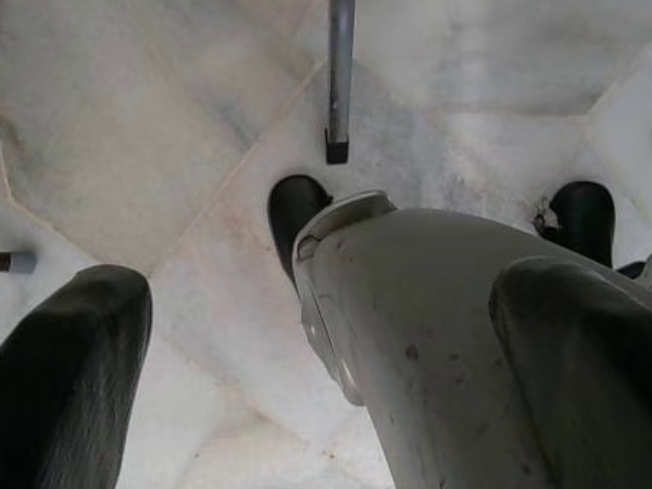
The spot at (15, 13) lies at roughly 57.2cm from the camera.
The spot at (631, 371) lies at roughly 7.0cm from the camera.
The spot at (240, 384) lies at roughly 62.8cm from the camera.
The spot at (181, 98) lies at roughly 59.3cm from the camera.
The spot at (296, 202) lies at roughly 59.3cm from the camera.
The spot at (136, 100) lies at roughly 59.1cm from the camera.
